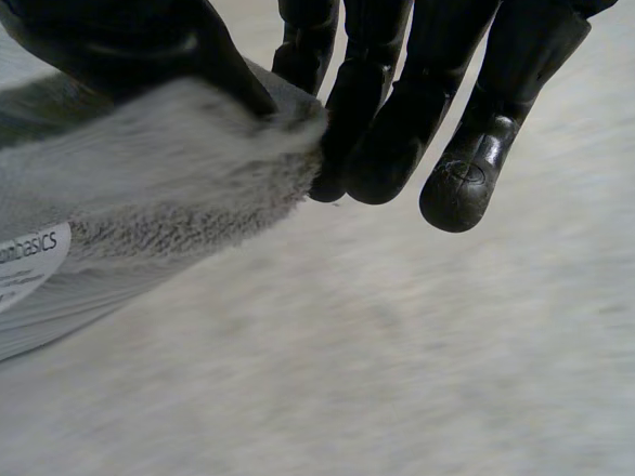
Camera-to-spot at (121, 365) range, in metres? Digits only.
0.536
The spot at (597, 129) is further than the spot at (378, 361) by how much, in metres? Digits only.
0.111
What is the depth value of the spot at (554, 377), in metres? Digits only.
0.572
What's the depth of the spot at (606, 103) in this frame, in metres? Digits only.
0.683
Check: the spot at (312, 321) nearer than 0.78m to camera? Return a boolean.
True
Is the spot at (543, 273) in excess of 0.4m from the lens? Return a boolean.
True
